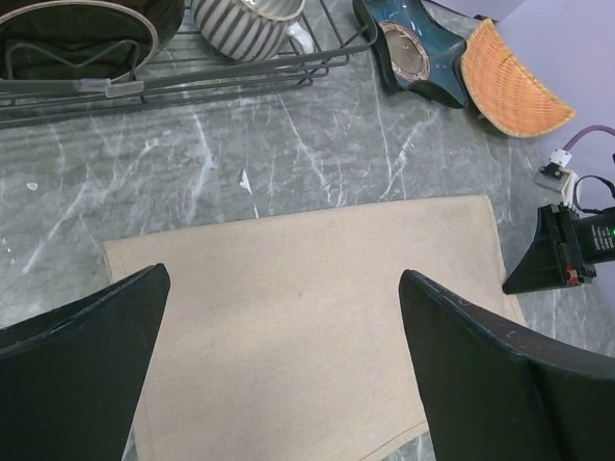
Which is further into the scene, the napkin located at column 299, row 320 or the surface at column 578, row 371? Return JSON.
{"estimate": "napkin located at column 299, row 320"}
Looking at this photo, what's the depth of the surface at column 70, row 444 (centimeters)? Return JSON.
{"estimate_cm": 8.7}
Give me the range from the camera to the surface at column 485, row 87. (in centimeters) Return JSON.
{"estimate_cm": 68.8}
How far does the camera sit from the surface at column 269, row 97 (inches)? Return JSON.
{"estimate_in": 17.6}
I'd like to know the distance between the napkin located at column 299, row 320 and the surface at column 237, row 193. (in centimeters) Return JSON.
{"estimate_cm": 13.4}
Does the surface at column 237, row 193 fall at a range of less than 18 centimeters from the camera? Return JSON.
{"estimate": false}
